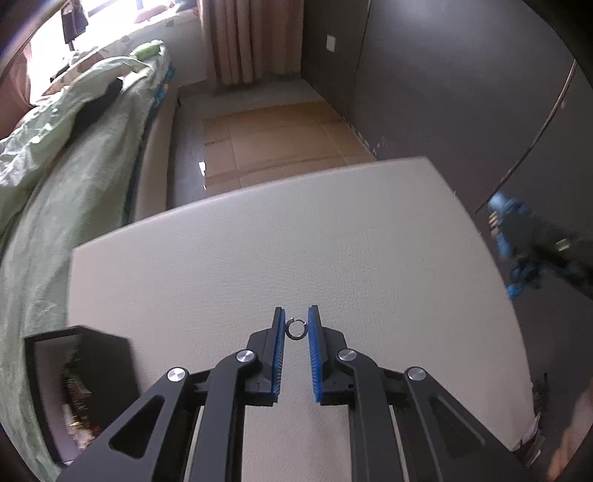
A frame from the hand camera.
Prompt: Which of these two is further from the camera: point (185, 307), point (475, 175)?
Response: Point (475, 175), I'd say.

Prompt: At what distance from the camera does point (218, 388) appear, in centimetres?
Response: Point (218, 388) sits about 6.2 centimetres away.

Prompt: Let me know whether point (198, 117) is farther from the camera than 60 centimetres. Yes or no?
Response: Yes

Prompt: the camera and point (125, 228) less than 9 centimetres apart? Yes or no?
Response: No

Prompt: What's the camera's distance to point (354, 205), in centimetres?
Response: About 19.8 centimetres.

